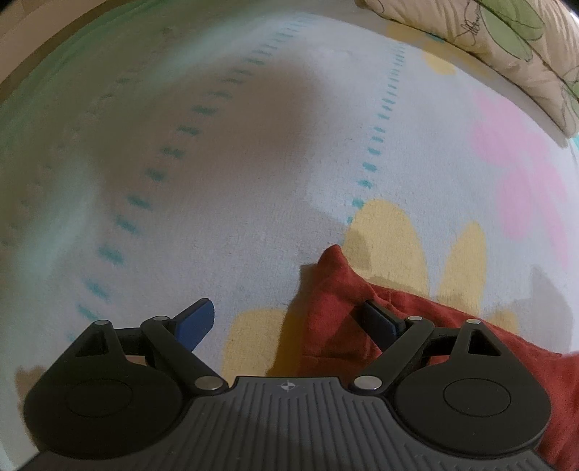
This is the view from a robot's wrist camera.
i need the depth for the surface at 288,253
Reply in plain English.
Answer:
7.4 inches.
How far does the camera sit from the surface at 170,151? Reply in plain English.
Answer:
It's roughly 8.1 inches from the lens.
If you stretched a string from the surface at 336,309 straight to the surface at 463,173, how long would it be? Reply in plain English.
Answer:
Around 8.2 inches, point to point.
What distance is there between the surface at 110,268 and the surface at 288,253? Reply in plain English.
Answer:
I'd say 5.2 inches.
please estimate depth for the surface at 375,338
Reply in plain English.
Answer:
Around 4.8 inches.
